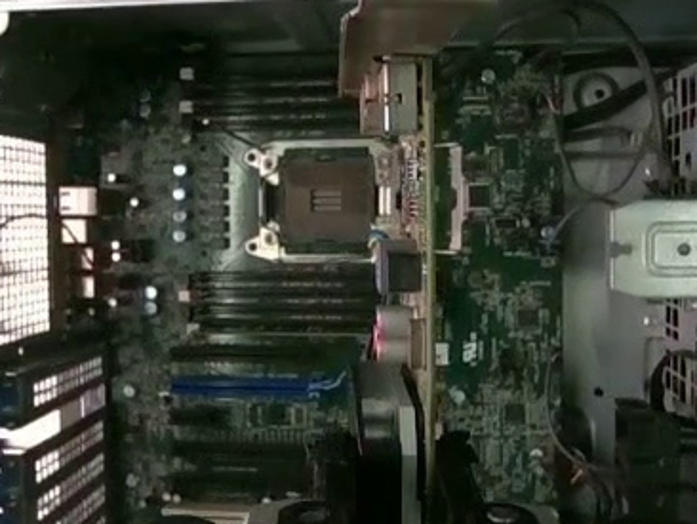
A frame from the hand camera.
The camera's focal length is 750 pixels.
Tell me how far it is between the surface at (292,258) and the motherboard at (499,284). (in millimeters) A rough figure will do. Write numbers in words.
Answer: One hundred twenty-nine millimetres.
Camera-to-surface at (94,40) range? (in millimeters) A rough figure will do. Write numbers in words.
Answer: Four hundred thirty-one millimetres.
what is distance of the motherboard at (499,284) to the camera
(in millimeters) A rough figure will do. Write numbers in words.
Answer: Four hundred fifty-eight millimetres.
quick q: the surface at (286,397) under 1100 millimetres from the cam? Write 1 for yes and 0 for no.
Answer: 1
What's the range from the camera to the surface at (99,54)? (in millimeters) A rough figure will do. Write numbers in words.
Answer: Four hundred sixty-three millimetres.
